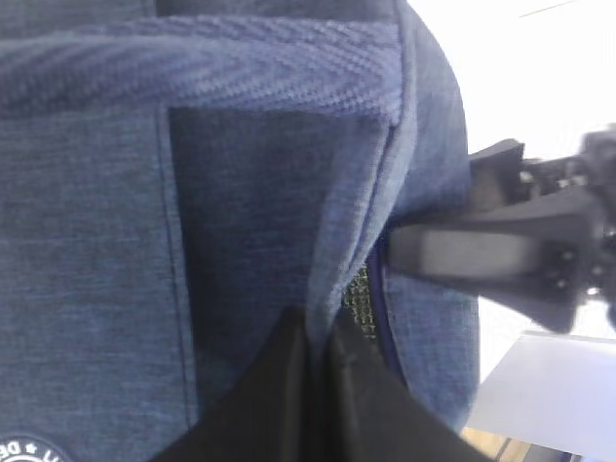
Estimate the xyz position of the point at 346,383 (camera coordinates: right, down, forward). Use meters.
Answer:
(0.007, 0.026, 0.084)

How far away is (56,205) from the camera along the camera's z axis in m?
0.128

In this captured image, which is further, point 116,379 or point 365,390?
point 116,379

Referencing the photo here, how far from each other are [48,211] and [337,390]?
9.2cm

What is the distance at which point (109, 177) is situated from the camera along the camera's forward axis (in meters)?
0.128

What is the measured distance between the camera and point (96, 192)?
12.8 centimetres

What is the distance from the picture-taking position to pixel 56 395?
0.436ft

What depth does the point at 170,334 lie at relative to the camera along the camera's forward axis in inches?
5.27

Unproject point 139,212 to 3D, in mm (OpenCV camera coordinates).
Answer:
(-46, -5, 131)

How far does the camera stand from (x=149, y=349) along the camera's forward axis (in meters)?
0.134

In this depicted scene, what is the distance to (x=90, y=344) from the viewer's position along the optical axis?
0.134 meters

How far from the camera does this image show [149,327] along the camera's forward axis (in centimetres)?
13.4

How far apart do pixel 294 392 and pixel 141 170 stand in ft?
0.249

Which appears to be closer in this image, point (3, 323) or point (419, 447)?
point (419, 447)

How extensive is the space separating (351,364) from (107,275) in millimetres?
76

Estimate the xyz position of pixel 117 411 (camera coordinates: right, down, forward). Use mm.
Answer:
(-52, 49, 133)

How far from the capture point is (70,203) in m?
0.128

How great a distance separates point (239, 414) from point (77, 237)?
0.264 feet

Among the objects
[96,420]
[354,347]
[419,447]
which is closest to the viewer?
[419,447]

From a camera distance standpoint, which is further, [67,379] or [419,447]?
[67,379]

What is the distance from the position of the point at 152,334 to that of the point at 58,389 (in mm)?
29

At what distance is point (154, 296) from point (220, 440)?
7.3cm

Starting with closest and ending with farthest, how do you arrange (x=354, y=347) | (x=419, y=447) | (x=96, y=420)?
(x=419, y=447) → (x=354, y=347) → (x=96, y=420)
